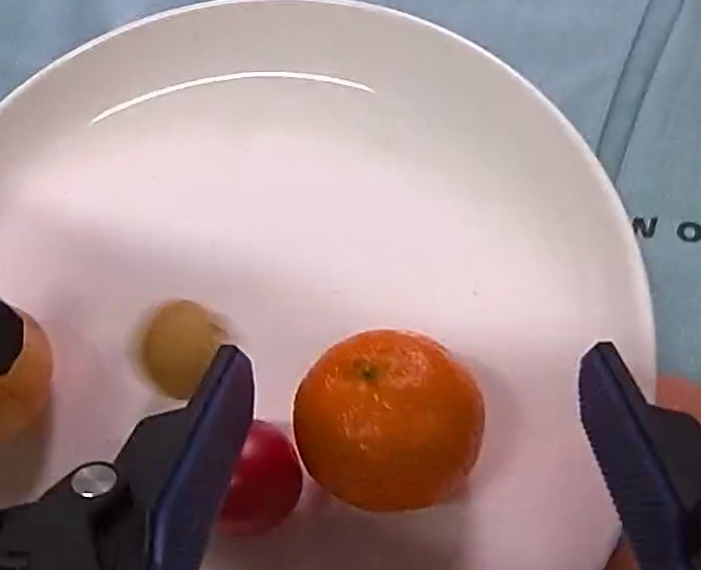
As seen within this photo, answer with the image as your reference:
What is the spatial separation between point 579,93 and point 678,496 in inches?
7.39

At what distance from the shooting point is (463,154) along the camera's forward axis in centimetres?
19.9

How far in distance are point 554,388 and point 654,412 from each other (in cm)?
7.7

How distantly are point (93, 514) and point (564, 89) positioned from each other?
0.713 feet

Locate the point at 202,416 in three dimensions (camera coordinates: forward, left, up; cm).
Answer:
(9.9, 2.4, -2.2)

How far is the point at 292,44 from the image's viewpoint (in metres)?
0.220

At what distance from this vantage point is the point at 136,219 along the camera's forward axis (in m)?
0.217

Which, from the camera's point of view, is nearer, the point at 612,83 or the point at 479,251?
the point at 479,251

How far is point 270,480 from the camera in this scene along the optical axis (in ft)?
0.487

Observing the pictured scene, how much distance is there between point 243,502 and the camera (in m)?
0.147

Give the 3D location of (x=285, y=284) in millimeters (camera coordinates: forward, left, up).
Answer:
(199, 21, 0)

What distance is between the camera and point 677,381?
0.563ft

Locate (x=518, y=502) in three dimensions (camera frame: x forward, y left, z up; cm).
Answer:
(15.5, -4.3, -5.9)

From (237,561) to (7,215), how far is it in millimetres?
154

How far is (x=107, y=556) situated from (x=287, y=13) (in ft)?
0.659

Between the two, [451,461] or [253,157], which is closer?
[451,461]

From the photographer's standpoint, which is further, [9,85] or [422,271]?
[9,85]

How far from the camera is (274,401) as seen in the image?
0.184 m

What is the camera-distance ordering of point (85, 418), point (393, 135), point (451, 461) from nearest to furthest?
point (451, 461)
point (85, 418)
point (393, 135)

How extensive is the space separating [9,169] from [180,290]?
0.092 m

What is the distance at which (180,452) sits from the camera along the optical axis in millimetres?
89

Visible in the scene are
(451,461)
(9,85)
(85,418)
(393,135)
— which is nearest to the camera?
(451,461)

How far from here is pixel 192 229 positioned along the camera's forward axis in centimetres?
21.3
